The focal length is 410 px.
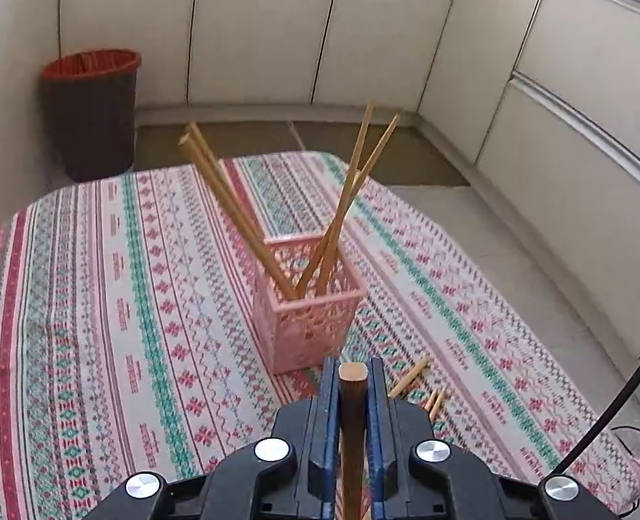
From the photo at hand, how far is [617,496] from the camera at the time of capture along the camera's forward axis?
0.29 metres

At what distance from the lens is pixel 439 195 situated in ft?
3.85

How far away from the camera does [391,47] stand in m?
1.22

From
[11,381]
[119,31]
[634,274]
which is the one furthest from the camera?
[119,31]

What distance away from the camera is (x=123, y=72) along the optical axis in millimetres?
813

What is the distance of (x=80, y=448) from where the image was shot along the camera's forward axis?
27.4cm

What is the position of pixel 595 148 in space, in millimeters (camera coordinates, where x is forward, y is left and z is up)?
(748, -606, 255)

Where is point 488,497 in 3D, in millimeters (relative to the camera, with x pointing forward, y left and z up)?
(60, -29, -42)

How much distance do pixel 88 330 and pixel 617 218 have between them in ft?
3.11

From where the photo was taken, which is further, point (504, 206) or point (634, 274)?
point (504, 206)

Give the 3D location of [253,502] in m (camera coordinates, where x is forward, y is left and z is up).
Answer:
(0.062, 0.012, -0.041)

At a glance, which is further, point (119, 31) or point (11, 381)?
point (119, 31)

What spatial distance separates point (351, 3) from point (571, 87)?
2.259 ft

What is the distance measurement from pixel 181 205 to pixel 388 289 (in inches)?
11.14

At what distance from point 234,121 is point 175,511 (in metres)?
1.34

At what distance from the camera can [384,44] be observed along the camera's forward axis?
121.1 cm

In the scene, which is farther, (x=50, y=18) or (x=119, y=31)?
(x=119, y=31)

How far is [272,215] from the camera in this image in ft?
1.75

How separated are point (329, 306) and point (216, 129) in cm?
108.3

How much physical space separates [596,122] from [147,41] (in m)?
1.18

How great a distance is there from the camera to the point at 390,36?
1191 mm

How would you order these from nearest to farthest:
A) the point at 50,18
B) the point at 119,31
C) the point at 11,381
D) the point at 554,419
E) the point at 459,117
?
the point at 11,381
the point at 554,419
the point at 50,18
the point at 119,31
the point at 459,117

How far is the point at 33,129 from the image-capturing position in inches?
31.41
